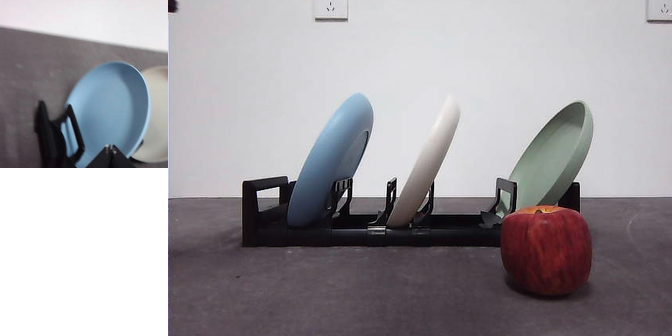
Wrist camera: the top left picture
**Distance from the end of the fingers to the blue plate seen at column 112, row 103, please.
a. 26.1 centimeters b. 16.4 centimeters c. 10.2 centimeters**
a.

